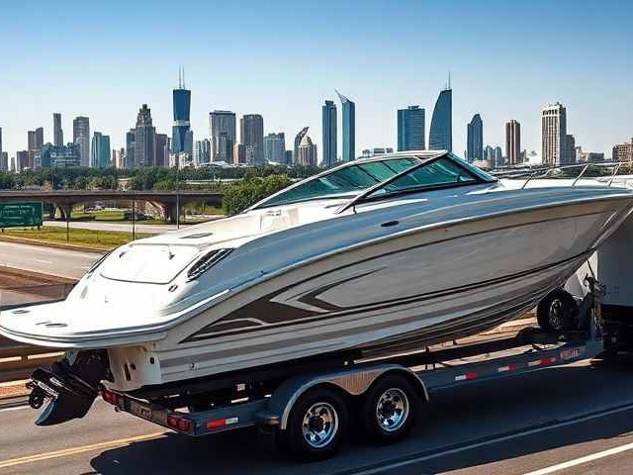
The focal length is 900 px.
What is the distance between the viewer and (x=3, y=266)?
45.4m

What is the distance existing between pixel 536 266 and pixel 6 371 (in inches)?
294

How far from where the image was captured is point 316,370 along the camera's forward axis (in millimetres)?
9813

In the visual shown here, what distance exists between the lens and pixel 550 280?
11.7 meters

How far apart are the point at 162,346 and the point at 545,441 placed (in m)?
4.35

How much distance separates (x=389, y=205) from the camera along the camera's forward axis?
10357 millimetres

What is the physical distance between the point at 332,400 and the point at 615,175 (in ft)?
20.8

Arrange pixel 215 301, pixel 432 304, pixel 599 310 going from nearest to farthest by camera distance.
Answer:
pixel 215 301 < pixel 432 304 < pixel 599 310

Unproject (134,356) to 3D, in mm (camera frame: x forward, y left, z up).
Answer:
(8855, 1802, -1177)

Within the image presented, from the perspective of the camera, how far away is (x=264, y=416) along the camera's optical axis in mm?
8958

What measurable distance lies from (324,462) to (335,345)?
4.12 feet

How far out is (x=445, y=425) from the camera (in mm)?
10682

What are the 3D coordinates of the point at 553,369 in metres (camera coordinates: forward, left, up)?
(13.99, -3.68, -2.05)

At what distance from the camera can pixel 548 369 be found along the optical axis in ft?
45.7

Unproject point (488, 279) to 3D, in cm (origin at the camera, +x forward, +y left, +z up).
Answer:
(1083, -207, -51)

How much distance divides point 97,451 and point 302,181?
417 cm

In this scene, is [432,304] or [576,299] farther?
[576,299]

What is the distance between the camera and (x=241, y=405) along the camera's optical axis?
29.8 feet

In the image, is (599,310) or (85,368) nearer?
(85,368)

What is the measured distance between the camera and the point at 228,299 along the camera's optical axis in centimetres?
886

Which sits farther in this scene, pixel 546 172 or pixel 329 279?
pixel 546 172

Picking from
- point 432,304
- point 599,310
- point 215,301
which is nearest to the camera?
point 215,301

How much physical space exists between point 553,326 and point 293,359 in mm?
5252
